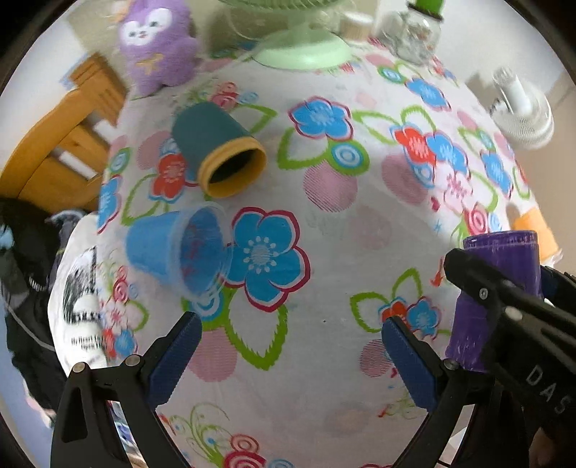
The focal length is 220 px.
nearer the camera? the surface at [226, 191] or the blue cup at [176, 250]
The blue cup at [176, 250].
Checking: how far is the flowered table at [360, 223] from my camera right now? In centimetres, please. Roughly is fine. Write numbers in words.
Twenty centimetres.
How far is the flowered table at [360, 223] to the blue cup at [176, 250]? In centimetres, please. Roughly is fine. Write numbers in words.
Sixteen centimetres.
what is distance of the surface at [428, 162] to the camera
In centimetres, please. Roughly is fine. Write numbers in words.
Twenty-two centimetres.
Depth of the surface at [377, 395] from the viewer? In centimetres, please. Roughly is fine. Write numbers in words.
Seventeen centimetres.
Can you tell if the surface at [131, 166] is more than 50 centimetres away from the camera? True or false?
False.
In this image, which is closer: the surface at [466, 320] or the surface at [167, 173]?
The surface at [466, 320].
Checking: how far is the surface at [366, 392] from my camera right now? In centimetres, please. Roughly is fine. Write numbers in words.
Seventeen centimetres.
